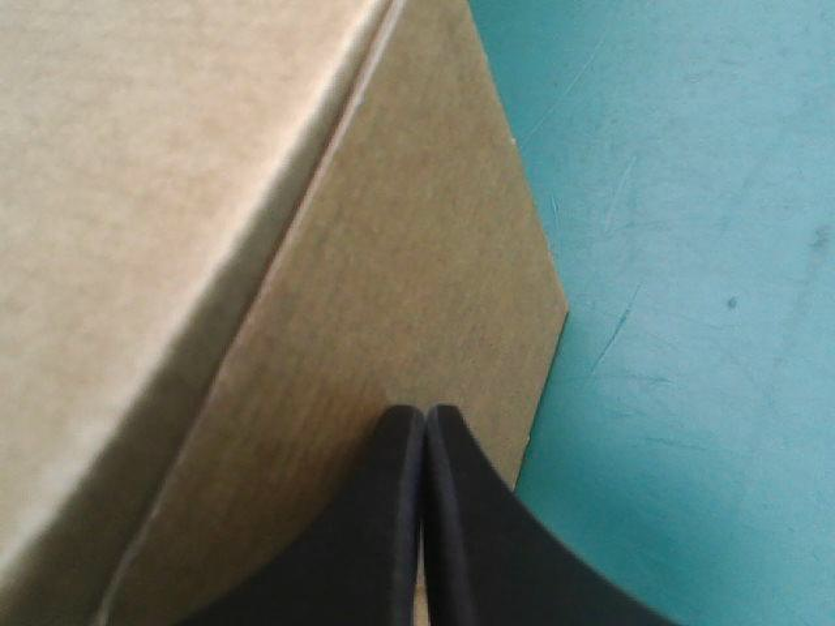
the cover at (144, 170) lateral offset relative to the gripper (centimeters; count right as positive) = -3.7
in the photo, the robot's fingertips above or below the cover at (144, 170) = below
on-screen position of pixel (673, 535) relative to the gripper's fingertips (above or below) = below
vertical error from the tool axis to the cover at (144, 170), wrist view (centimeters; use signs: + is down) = -5.7
